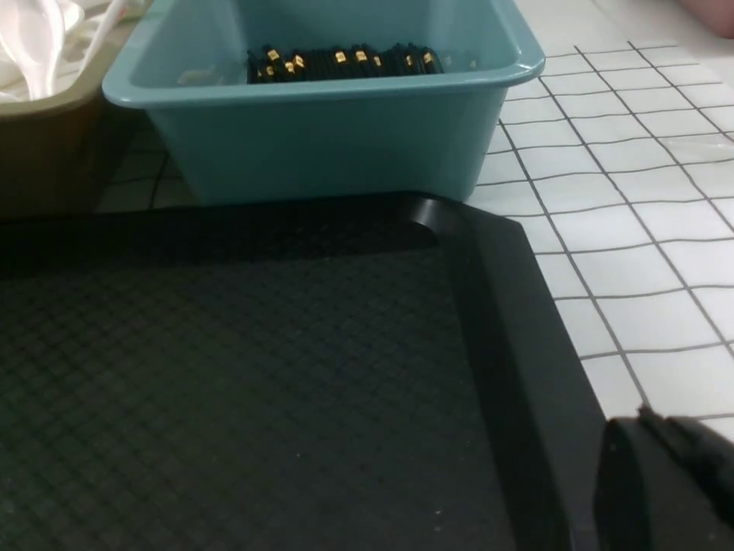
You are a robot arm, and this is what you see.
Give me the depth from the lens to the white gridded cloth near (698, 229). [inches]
14.8 in

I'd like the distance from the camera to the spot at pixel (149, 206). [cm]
42.3 cm

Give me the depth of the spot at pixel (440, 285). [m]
0.347 m

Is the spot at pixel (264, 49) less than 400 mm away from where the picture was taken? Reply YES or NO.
NO

